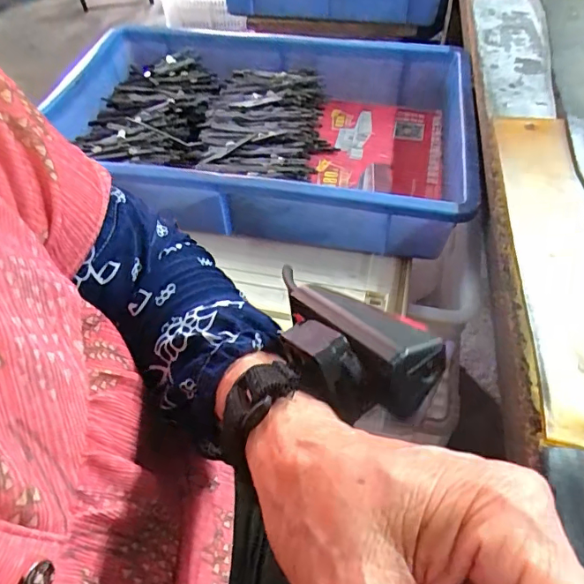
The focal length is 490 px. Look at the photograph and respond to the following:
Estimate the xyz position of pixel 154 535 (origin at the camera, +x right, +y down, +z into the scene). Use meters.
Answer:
(-0.067, 0.120, 0.241)

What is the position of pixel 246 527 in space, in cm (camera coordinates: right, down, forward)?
(-3.3, 17.0, 35.5)

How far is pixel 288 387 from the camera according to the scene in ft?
0.595

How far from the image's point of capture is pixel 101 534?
0.687 ft

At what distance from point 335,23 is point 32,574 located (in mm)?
895

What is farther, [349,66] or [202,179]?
[349,66]

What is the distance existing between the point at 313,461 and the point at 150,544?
0.453 feet

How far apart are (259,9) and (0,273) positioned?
0.943 metres

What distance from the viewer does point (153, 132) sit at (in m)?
0.517

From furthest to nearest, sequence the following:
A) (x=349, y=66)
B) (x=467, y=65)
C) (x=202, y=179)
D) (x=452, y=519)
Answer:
(x=349, y=66)
(x=467, y=65)
(x=202, y=179)
(x=452, y=519)

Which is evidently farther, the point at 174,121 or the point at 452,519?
the point at 174,121

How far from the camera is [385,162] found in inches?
21.22

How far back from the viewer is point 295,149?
0.462 metres

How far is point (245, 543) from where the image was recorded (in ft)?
1.160

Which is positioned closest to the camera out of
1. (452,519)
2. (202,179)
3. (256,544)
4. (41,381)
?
(452,519)

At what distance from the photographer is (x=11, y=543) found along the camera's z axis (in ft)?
0.555

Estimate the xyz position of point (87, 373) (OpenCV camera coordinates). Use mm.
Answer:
(-86, 34, 207)

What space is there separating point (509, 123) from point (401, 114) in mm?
225

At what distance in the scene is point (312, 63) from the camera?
24.06 inches

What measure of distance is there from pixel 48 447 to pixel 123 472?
0.041 meters

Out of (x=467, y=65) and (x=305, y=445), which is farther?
(x=467, y=65)

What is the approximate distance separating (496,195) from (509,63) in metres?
0.188

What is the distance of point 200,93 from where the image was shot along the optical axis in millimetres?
550
